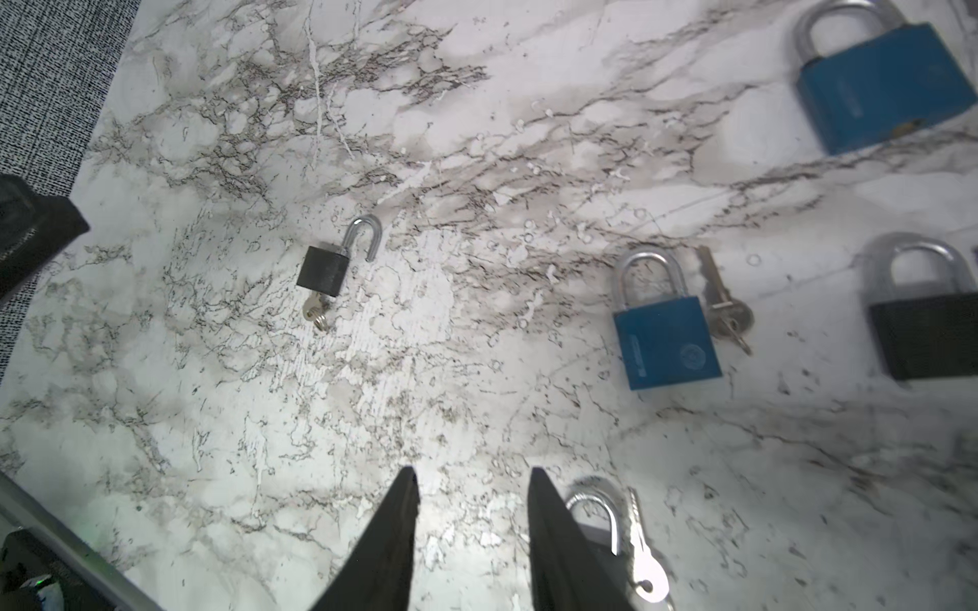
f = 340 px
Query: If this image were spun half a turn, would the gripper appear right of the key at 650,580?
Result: Yes
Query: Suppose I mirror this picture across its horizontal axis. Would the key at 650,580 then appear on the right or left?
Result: Right
